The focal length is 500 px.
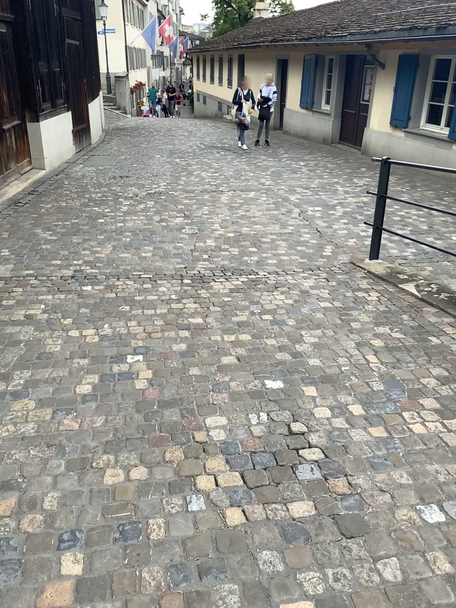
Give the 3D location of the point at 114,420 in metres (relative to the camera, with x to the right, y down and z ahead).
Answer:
(-0.54, 0.59, 2.42)

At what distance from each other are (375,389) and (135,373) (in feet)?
4.35

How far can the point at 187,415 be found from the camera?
2.47 metres

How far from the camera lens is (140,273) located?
14.7ft

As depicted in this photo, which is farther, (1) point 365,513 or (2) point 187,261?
(2) point 187,261

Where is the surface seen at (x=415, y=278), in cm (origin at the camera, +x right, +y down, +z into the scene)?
(170, -18, 453)

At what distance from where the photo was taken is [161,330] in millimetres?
3395

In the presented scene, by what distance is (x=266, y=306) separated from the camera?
3.82 metres

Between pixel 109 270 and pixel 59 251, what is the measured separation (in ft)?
2.57

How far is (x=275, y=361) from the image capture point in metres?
3.02

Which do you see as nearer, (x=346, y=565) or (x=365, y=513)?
(x=346, y=565)

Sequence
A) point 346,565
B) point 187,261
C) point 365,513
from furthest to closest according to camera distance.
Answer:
1. point 187,261
2. point 365,513
3. point 346,565

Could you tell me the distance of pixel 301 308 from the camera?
3789 millimetres

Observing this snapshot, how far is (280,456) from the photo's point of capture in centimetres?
219

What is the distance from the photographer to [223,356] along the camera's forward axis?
3.07 m

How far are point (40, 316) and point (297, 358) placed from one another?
182 cm

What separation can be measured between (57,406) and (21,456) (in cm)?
39

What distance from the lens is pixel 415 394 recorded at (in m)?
2.67

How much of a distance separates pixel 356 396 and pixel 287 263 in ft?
7.86

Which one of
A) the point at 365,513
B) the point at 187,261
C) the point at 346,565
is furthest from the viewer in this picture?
the point at 187,261

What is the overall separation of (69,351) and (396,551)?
2119 millimetres

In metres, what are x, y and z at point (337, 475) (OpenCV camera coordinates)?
(0.45, 0.73, 2.06)
